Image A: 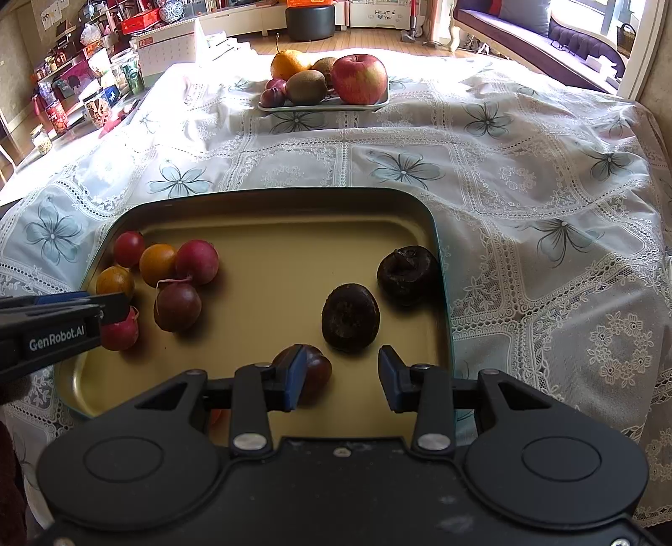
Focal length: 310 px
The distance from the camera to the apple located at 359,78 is 34.1 centimeters.
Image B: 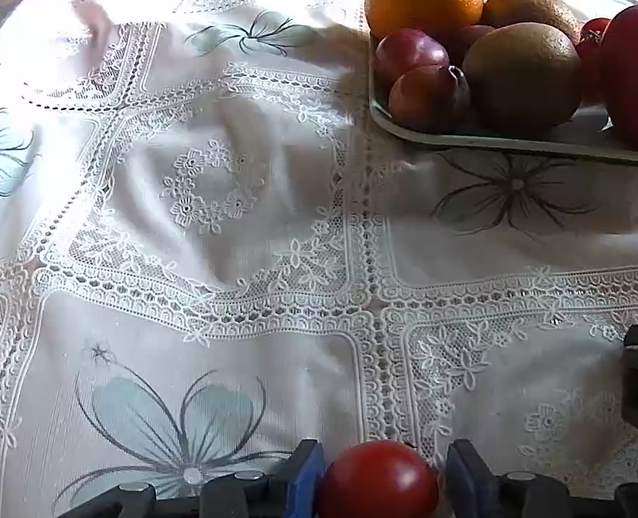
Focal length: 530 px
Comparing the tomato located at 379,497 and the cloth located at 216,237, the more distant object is the cloth.
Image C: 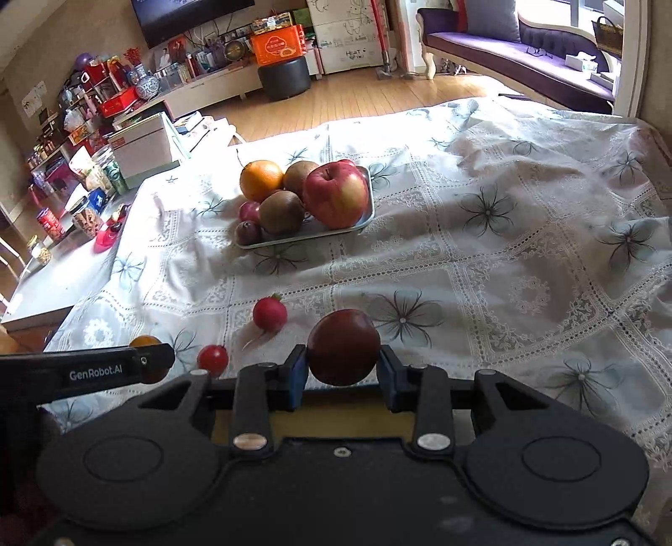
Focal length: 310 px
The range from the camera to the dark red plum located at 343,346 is 12.3 centimeters.
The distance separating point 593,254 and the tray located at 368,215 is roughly 26.9 centimeters.
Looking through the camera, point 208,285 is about 39.7 centimeters away.
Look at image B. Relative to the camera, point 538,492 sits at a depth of 8.4 centimeters.
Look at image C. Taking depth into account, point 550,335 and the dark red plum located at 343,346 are 22.7 centimeters apart.
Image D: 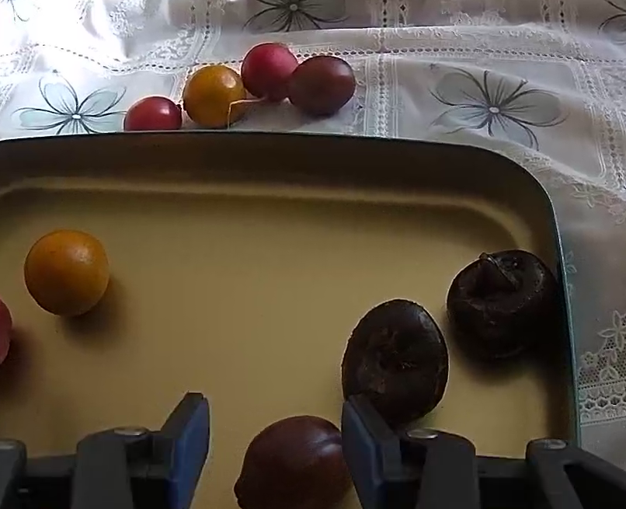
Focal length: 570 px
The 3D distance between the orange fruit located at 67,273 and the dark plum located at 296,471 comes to 13.6 centimeters.
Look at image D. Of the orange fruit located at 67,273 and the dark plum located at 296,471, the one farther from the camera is the orange fruit.
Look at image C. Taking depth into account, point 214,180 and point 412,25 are 223.6 centimeters apart.
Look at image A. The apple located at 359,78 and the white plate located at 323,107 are 6.7 centimeters apart.
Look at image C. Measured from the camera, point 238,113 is 218.8 centimeters away.
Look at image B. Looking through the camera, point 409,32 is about 24.7 centimeters away.
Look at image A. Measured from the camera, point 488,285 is 21.8 centimeters away.
